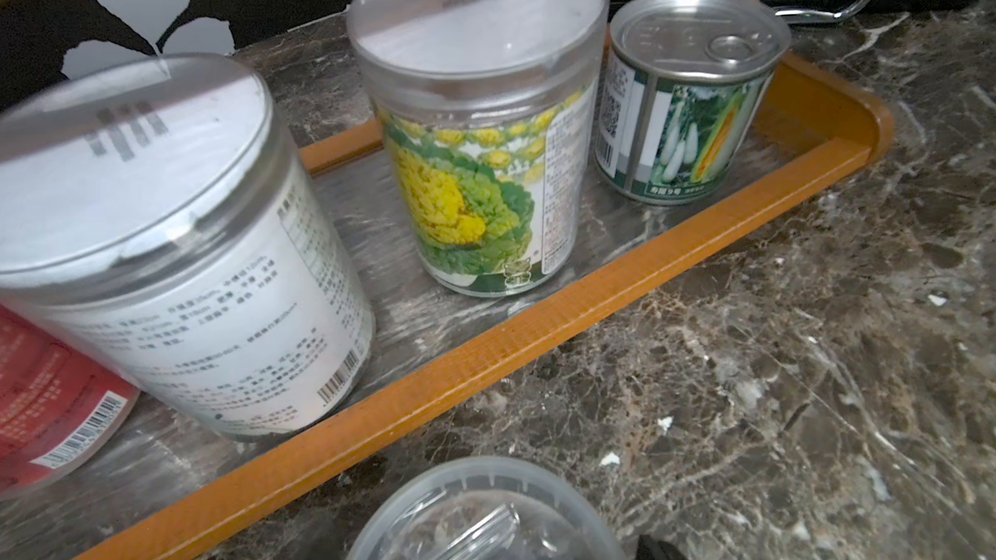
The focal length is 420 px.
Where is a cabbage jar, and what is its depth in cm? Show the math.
Pixel: (480, 154)
Opposite edges: (382, 130), (591, 130)
Size in the image = 591 - 382 = 209 px
Physical size: about 7.1 cm
Depth = focal length * physical size / size in the image = 420 * 7.1 / 209 = 14.3 cm
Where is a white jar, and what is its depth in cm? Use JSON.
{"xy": [164, 252], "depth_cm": 9.5}
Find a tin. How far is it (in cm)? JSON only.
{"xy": [687, 90], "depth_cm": 17.2}
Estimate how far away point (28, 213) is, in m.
0.094
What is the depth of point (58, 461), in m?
0.162
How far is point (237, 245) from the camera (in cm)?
10.6
